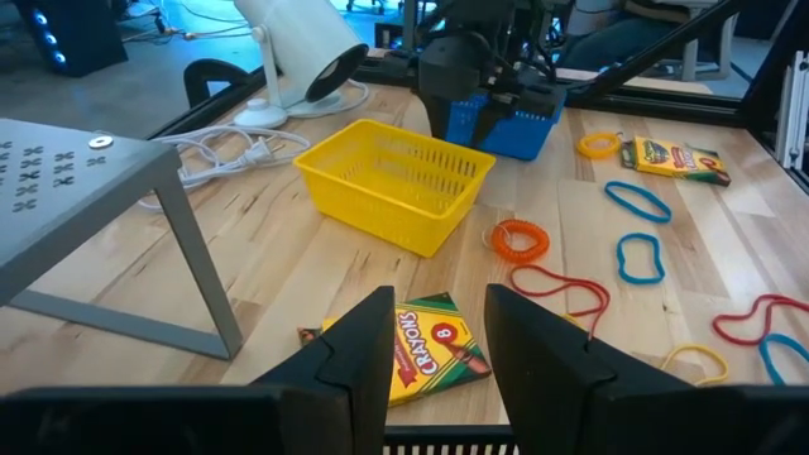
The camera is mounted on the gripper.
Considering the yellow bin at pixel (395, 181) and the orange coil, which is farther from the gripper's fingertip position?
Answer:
The yellow bin
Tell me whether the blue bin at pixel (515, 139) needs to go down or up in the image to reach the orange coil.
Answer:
Down
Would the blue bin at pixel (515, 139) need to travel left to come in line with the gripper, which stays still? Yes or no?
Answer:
Yes
